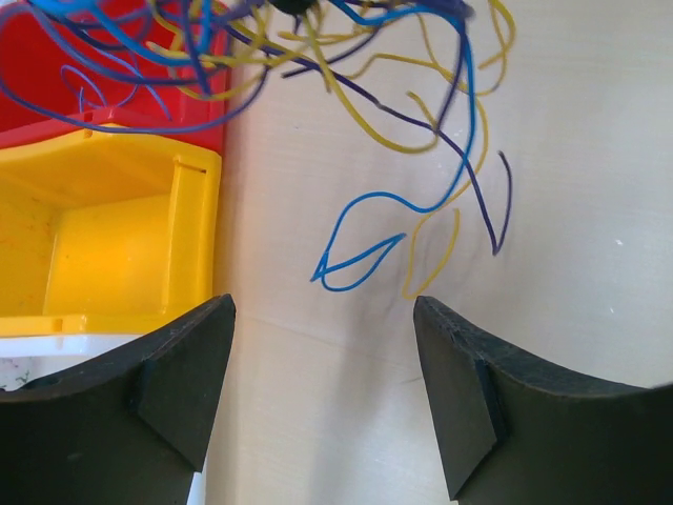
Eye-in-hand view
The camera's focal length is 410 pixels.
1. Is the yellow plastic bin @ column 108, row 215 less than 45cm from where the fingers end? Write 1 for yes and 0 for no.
1
